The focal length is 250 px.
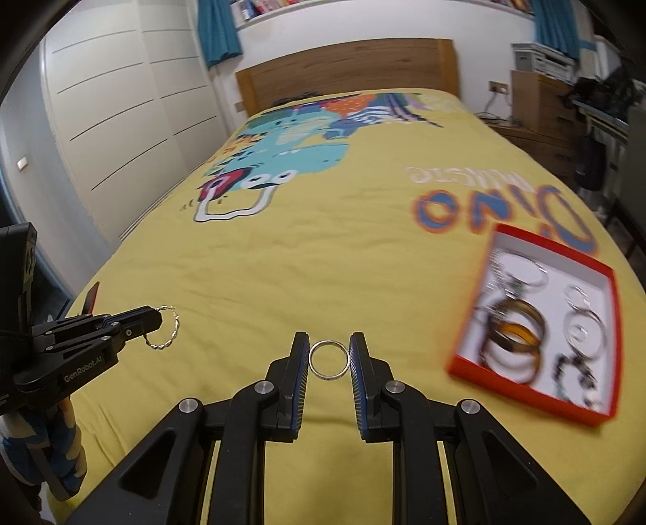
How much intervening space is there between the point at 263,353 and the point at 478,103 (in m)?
1.974

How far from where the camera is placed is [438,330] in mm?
228

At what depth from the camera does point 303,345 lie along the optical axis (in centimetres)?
10.7

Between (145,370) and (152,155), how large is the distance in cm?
134.9

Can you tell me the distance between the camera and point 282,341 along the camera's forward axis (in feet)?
0.844

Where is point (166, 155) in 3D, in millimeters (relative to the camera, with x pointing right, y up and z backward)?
(-981, 726, -1135)

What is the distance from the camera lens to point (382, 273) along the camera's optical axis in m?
0.293

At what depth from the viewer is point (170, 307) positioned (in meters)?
0.335

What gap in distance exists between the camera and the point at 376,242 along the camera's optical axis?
1.087ft

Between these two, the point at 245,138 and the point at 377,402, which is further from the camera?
the point at 245,138

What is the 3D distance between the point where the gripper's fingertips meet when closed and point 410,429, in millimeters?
75

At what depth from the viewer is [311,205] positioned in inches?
17.16

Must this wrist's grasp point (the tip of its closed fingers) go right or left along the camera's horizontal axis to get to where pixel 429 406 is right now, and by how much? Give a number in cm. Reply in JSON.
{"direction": "right", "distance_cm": 3.1}

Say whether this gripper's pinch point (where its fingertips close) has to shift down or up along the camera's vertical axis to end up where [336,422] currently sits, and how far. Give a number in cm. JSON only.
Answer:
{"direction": "down", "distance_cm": 8.9}

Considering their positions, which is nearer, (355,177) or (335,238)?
(335,238)

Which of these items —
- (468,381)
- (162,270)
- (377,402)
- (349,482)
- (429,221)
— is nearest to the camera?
(377,402)

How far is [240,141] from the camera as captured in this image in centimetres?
112.8

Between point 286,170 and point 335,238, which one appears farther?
point 286,170

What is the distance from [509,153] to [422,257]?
57.3cm

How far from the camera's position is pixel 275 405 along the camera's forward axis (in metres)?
0.074

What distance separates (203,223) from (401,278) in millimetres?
451

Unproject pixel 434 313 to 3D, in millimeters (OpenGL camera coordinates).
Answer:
(111, -39, -243)

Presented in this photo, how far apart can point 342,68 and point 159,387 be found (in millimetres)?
1831

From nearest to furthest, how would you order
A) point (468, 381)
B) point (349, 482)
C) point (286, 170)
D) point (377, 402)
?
point (377, 402) < point (349, 482) < point (468, 381) < point (286, 170)

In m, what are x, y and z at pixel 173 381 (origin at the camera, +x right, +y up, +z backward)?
(-0.196, -0.133, -0.247)

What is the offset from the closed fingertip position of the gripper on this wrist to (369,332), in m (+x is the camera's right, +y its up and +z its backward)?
(0.039, -0.020, -0.115)

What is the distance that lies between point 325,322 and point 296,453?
5.46 inches
